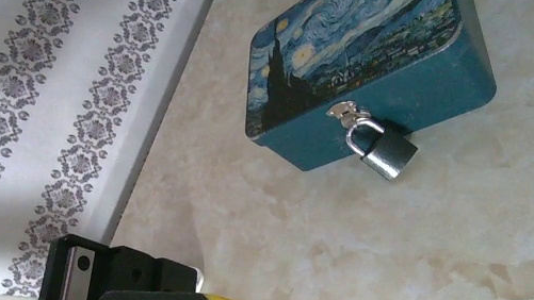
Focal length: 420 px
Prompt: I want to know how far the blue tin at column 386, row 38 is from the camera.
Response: In camera coordinates, the blue tin at column 386, row 38 has a depth of 11.1 inches.

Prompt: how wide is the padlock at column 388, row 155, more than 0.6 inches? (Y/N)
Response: Y

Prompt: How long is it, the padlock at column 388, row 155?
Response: The estimate for the length of the padlock at column 388, row 155 is 1.9 inches.

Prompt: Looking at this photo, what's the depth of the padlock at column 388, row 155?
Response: The camera is separated from the padlock at column 388, row 155 by 12.3 inches.

